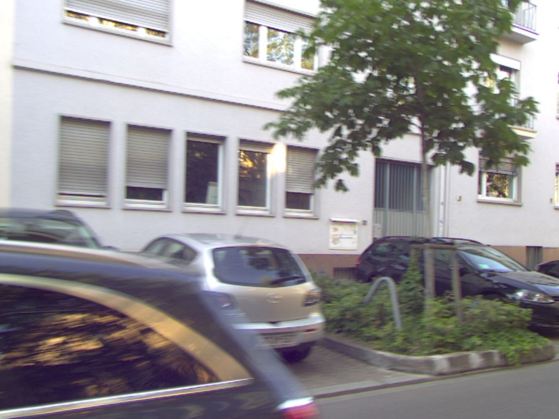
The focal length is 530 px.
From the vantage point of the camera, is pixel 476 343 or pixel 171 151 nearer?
pixel 476 343

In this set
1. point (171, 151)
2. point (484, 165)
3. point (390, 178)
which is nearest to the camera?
point (484, 165)

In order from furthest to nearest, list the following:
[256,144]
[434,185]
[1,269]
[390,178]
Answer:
[390,178], [434,185], [256,144], [1,269]

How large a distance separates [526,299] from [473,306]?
2.41 metres

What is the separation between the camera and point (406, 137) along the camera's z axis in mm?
15747

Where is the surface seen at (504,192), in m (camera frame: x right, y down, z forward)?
(7.60, -0.53, 18.90)

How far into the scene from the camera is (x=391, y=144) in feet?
50.5

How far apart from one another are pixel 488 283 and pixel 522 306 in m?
1.36

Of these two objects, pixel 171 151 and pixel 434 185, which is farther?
pixel 434 185

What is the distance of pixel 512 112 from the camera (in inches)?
277

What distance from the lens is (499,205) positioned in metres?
18.0

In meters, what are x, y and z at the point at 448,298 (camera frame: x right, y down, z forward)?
(2.55, 1.30, 8.29)

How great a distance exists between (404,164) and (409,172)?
4.38ft

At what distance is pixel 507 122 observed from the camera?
786 centimetres

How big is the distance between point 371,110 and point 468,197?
9971 mm

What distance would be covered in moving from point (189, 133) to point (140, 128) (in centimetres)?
116

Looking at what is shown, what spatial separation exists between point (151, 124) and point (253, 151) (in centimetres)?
339

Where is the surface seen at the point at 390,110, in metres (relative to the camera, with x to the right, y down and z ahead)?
(1.51, -1.31, 7.60)

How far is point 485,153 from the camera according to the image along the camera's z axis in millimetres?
7751

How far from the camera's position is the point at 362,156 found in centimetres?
1480

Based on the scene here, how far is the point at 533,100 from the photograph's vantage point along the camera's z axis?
292 inches

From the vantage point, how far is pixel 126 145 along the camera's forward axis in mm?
11225

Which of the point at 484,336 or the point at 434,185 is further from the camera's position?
the point at 434,185
